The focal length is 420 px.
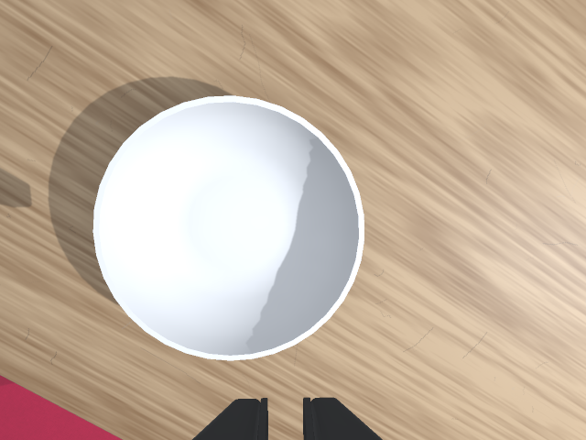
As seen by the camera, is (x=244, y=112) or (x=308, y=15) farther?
(x=308, y=15)

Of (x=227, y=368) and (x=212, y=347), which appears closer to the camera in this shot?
(x=212, y=347)

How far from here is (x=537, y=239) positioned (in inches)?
10.36

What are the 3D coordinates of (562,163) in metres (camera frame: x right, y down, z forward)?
(0.165, -0.034, 0.256)

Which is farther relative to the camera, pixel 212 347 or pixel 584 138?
pixel 584 138

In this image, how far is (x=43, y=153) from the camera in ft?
0.781

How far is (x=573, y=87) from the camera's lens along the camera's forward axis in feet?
0.815

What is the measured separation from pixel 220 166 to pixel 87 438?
4.105 feet

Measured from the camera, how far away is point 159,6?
0.229 metres

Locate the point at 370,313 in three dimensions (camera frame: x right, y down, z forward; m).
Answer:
(0.049, 0.060, 0.265)

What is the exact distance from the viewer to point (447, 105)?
9.69 inches

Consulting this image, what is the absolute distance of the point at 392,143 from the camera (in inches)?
9.77

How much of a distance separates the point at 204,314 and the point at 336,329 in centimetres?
8.4

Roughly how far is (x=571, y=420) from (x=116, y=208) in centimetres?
32.5

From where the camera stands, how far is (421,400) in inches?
10.93

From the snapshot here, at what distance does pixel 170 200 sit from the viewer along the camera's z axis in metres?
0.241

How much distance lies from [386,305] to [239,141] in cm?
13.6

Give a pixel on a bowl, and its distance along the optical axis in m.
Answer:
(229, 227), 0.247 m
